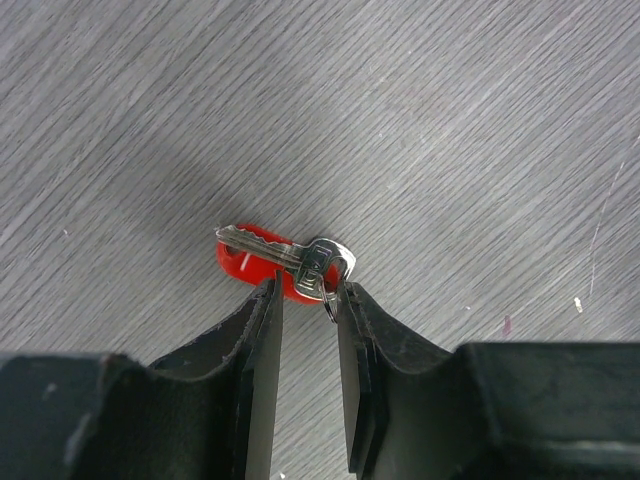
Question: How far should you strafe to line up with the red-headed key at (252, 252)? Answer in centimeters.
Answer: 2.2 cm left

Question: the depth at the red-headed key at (252, 252)? Answer in centimeters.
Answer: ~14.5 cm

Question: how far ahead along the gripper direction is the silver key at (307, 262)
Answer in centimeters.
Answer: ~0.8 cm

